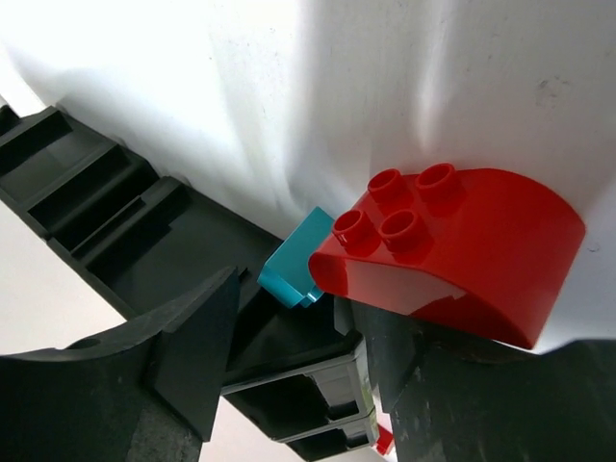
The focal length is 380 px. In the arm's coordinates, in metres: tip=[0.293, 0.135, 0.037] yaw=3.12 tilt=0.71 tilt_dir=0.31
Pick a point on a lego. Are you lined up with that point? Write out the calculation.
Lego: pixel (469, 250)
Going straight down, the gripper lands at: (301, 276)
Error right in the image ≈ 0.041 m
Error up in the image ≈ 0.074 m
Image right, in the arm's axes = (cos(yaw), sin(yaw)) = (cos(3.12), sin(3.12)) = (-1.000, 0.022)
Image up, in the arm's axes = (-sin(yaw), cos(yaw)) = (-0.022, -1.000)
Move = error right * image right + error up * image up = 0.041 * (-1.000, 0.022) + 0.074 * (-0.022, -1.000) = (-0.043, -0.073) m
New position = tip + move = (0.293, 0.135) + (-0.043, -0.073) = (0.250, 0.062) m
Distance to move = sqrt((-0.043)^2 + (-0.073)^2) = 0.085 m
Lined up (within 0.02 m)? 0.085 >= 0.02, so no
